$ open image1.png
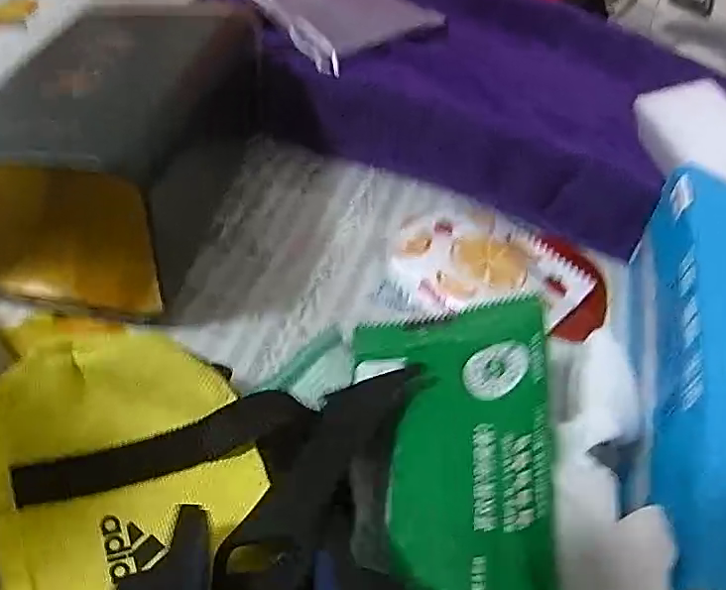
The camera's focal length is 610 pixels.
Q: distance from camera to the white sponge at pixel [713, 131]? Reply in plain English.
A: I'd estimate 0.247 meters.
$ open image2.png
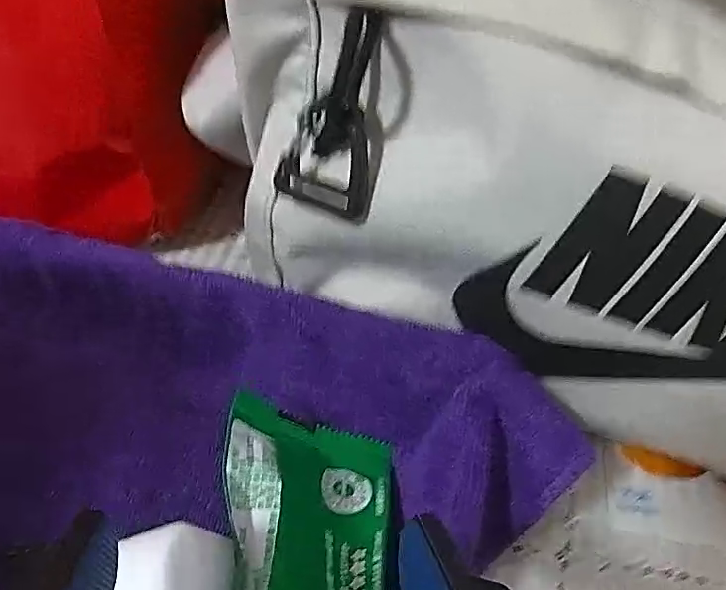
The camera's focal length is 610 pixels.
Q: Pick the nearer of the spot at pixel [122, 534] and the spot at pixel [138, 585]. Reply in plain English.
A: The spot at pixel [138, 585] sits closer.
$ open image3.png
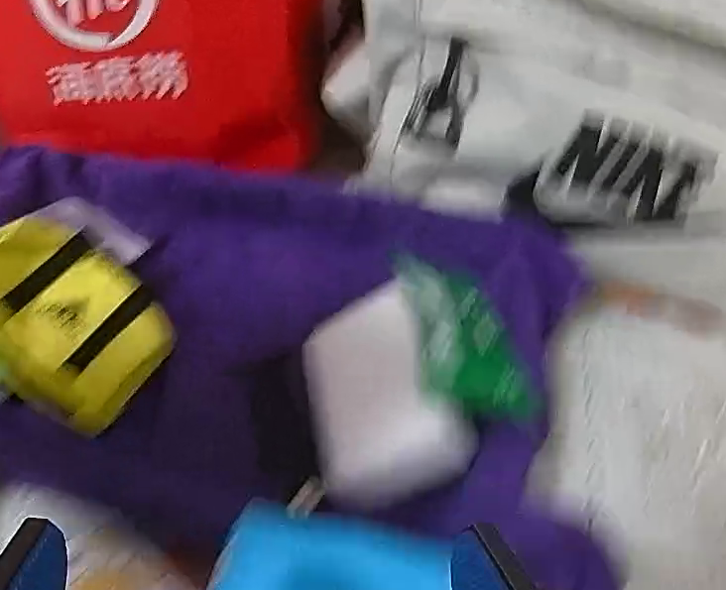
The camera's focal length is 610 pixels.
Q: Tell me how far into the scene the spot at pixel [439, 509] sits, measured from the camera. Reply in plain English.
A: Maybe 0.215 meters.
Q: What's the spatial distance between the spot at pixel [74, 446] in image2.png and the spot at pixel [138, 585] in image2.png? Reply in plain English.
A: approx 0.088 meters
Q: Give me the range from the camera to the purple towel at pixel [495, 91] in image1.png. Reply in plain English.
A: I'd estimate 0.315 meters.
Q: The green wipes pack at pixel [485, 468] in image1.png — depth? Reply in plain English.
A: Depth: 0.127 meters.
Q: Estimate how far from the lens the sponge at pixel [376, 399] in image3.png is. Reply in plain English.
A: Approximately 0.231 meters.
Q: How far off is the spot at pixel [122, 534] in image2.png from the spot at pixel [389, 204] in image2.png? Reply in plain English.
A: Close to 0.131 meters.
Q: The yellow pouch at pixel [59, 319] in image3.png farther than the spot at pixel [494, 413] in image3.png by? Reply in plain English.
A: Close to 0.042 meters.
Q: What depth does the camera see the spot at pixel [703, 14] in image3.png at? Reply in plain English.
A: Depth: 0.281 meters.
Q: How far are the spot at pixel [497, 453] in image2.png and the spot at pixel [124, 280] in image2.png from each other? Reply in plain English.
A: roughly 0.144 meters
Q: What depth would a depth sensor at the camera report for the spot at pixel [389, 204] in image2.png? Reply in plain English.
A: Looks like 0.176 meters.
